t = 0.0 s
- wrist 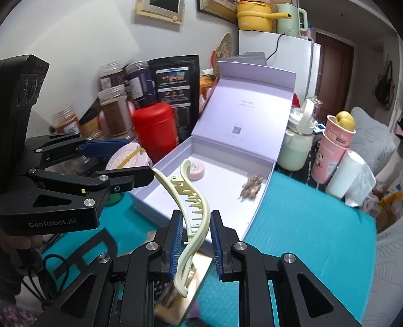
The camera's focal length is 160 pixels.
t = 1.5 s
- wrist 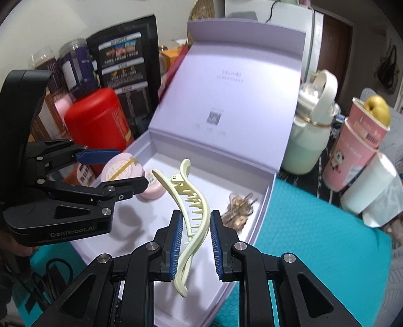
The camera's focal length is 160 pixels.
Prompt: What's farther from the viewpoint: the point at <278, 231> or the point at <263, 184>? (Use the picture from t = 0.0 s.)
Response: point at <263, 184>

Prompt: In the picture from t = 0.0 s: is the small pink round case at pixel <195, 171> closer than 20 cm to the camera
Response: no

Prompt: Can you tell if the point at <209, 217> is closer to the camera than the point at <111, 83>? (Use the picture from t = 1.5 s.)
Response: yes

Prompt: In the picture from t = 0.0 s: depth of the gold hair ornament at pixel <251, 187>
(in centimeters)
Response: 32.0

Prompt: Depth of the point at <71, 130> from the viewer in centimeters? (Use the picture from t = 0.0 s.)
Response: 25.3

